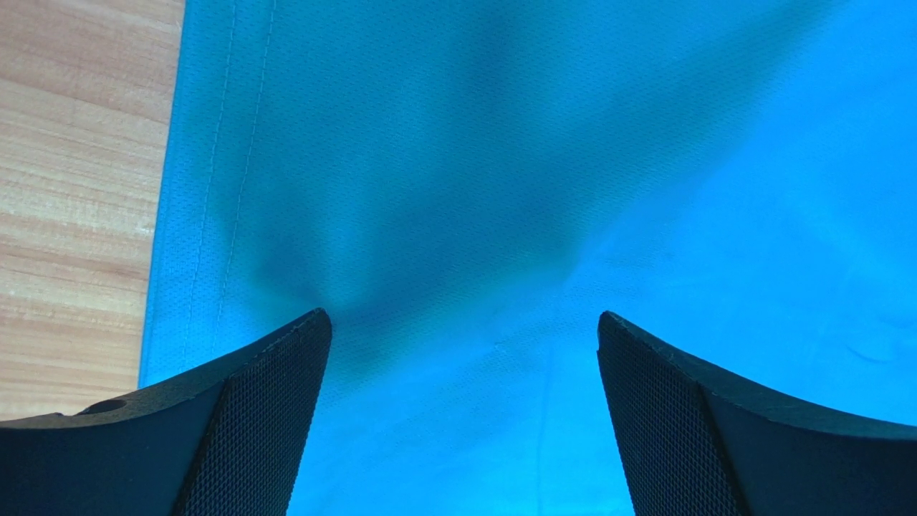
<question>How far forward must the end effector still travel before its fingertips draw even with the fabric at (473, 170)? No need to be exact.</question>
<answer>approx. 3 cm</answer>
